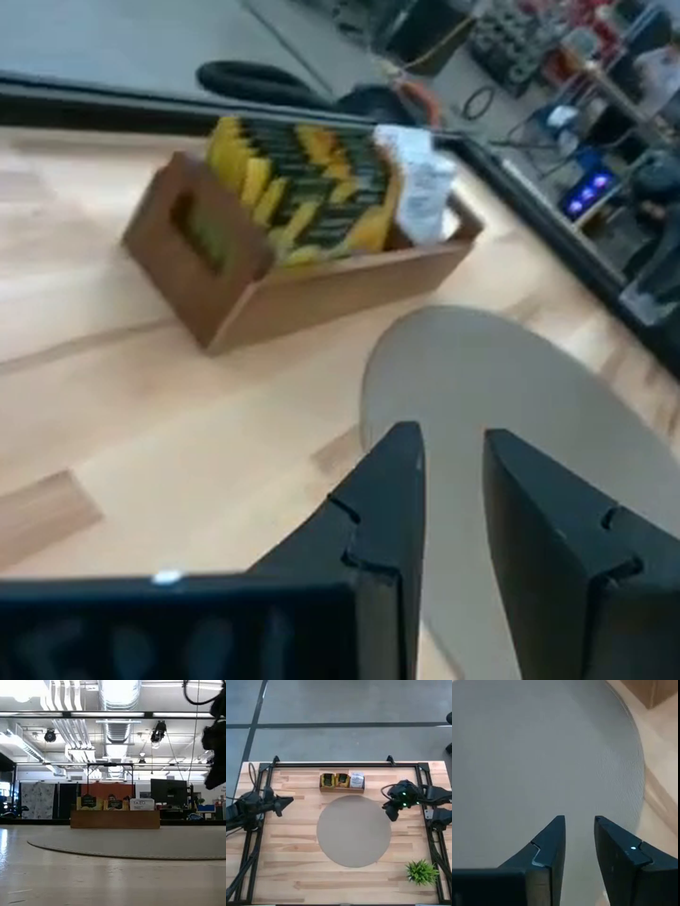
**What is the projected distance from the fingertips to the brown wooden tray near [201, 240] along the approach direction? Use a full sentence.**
The forward distance from the fingertips along the gripper's axis to the brown wooden tray near [201, 240] is 17.2 centimetres.

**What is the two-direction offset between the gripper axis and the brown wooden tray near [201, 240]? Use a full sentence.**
Aligning the claw with the brown wooden tray near [201, 240] in the gripper's own frame takes 10.1 centimetres to the left and 0.7 centimetres up.

